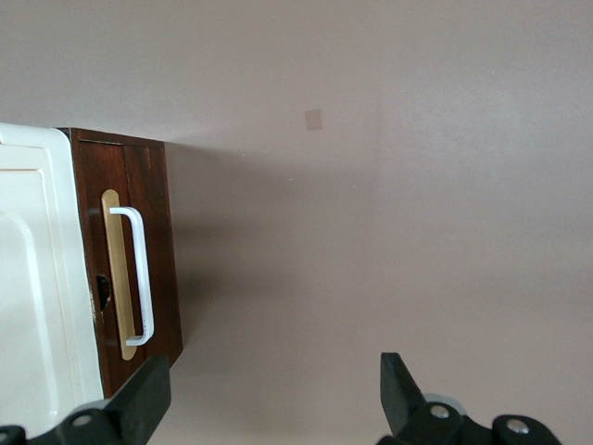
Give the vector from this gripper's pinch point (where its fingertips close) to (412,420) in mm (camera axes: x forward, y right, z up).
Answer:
(-56, 46, -5)

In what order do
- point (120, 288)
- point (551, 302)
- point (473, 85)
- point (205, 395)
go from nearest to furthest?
point (120, 288), point (473, 85), point (551, 302), point (205, 395)

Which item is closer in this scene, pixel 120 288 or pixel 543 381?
pixel 120 288

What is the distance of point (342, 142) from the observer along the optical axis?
20.59 inches

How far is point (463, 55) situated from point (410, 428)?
1.720 ft

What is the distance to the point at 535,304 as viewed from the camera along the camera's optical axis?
54.6cm

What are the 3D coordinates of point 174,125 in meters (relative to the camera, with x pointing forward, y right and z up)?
(0.536, -0.186, 0.152)

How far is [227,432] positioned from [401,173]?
0.528 meters

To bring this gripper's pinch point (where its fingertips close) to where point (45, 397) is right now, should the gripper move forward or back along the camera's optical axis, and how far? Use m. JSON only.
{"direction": "forward", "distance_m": 0.157}

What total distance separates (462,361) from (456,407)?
0.276 ft

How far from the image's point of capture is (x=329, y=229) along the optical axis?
0.548m

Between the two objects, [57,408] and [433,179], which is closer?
[57,408]

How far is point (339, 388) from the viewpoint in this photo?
1.954 feet

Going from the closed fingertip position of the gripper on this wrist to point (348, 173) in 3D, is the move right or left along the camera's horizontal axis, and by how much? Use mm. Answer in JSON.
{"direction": "right", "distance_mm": 85}

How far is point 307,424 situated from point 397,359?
0.551 m

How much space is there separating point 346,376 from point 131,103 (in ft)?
1.789

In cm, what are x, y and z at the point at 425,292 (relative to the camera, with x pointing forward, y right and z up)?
(55.5, 19.6, -10.1)

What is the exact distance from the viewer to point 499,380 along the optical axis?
1.879ft

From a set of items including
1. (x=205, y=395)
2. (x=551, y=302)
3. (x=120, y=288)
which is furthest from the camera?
(x=205, y=395)

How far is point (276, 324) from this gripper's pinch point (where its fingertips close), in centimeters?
43.2

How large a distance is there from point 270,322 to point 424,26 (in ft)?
1.607

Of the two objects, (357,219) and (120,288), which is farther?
(357,219)

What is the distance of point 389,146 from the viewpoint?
52.0 centimetres

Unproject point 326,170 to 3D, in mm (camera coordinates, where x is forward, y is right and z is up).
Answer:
(532, 41, 85)

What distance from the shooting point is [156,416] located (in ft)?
0.434

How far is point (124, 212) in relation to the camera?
40.7 centimetres

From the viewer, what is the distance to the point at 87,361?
0.372 m
